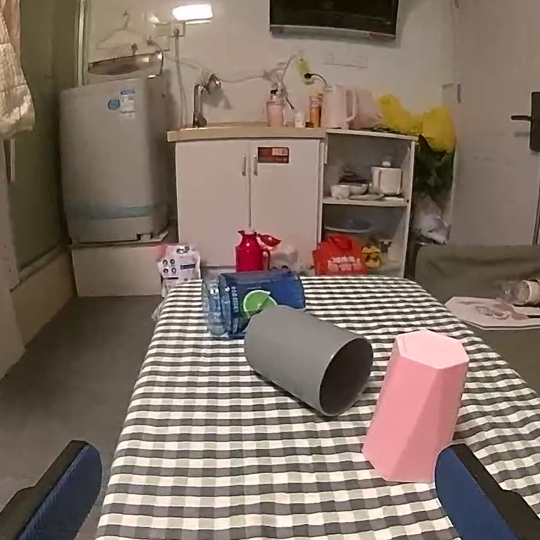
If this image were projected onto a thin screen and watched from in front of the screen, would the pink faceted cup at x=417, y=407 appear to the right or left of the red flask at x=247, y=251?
Right.
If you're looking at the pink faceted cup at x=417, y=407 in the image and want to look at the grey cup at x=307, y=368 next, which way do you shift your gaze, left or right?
Left.
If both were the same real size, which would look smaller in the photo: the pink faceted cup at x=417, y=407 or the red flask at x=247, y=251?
The red flask.
